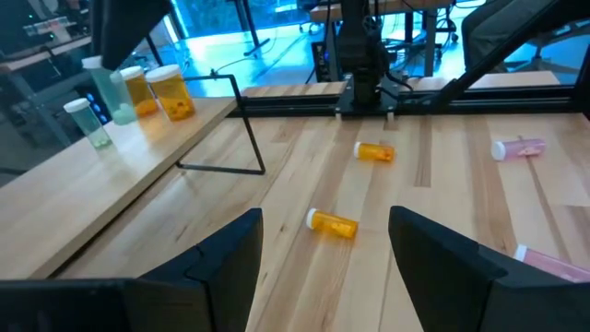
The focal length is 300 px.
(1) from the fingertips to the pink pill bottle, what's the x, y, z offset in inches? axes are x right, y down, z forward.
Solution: (11.8, -1.8, 12.9)
